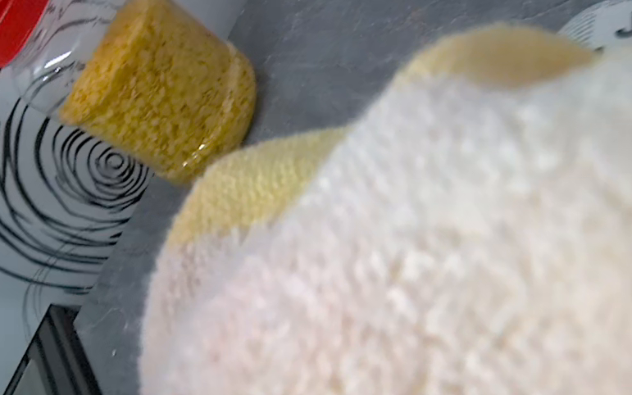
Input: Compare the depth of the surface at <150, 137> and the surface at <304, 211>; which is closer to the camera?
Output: the surface at <304, 211>
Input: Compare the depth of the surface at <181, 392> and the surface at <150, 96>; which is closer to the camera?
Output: the surface at <181, 392>
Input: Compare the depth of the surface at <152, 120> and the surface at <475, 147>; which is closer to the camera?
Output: the surface at <475, 147>
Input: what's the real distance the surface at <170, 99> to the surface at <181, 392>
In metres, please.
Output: 0.457 meters
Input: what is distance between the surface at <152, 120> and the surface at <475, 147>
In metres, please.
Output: 0.472 meters
